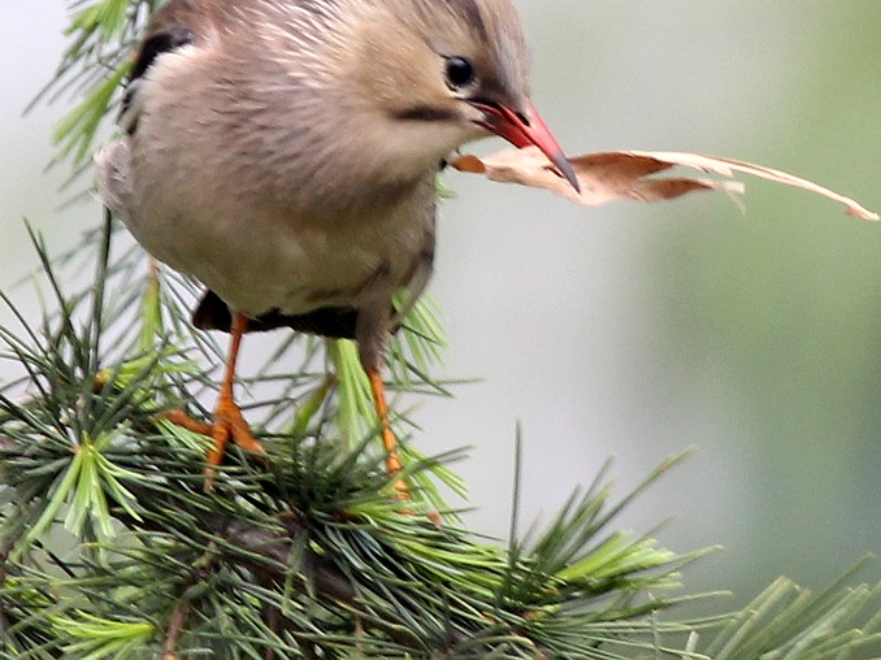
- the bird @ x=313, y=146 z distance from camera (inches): 19
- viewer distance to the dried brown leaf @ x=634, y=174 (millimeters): 434
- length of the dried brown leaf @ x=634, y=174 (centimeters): 8
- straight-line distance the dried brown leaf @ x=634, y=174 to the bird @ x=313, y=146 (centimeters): 8
